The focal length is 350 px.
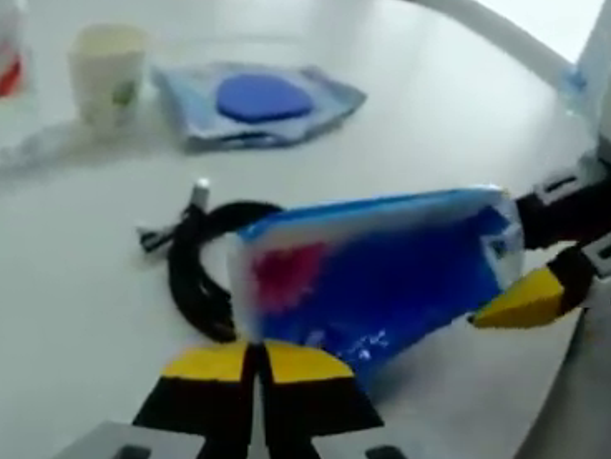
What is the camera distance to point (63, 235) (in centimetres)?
18.4

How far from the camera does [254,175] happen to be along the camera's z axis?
0.275 m

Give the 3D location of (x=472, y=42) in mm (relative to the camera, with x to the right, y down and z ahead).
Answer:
(744, -757, 1231)

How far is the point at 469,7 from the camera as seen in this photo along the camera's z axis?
74.04 inches

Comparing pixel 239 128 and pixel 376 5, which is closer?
pixel 239 128

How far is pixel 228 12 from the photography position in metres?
0.538

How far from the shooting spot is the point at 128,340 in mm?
163

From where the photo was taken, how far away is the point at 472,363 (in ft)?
0.726

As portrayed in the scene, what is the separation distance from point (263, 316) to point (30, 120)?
0.218 metres

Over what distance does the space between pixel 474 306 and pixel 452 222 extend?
4.4cm

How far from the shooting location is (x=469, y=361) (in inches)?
8.74

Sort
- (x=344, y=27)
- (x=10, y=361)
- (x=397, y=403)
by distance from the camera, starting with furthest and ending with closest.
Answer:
1. (x=344, y=27)
2. (x=397, y=403)
3. (x=10, y=361)

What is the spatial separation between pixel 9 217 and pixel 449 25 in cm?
172.7

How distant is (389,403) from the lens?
187 millimetres

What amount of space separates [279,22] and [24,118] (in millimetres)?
514

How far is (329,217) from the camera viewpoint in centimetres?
12.6

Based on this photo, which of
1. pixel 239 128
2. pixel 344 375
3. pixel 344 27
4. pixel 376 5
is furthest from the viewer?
pixel 376 5

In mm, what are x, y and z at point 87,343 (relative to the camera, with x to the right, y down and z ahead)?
(-111, 63, 152)

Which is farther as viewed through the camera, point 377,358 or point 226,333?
point 226,333

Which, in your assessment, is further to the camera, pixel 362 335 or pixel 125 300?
pixel 125 300

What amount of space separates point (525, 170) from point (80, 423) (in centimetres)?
60.3

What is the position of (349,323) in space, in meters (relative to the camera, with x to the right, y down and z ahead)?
(0.019, 0.039, 0.143)

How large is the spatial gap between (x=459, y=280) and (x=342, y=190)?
162mm
